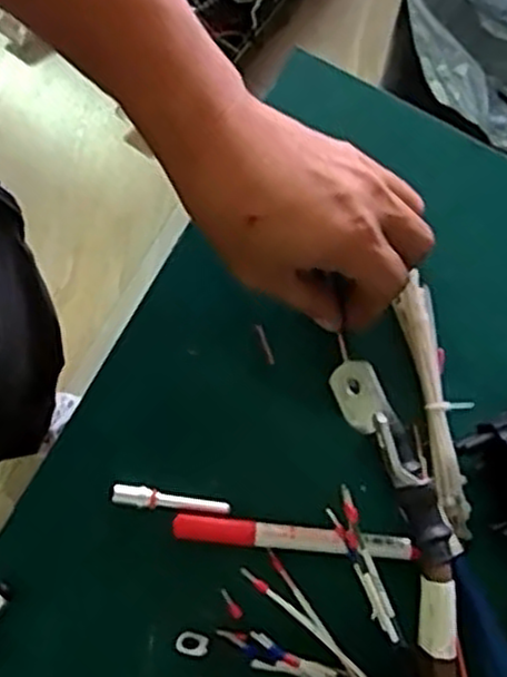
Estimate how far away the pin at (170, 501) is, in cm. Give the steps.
Opposite edges: (111, 493), (231, 507)
True size: about 5.9 cm
Apparent size = sqrt((231 - 111)^2 + (507 - 493)^2) = 121 px
Focal length: about 820 px
Depth = focal length * true size / apparent size = 820 * 5.9 / 121 = 40.0 cm
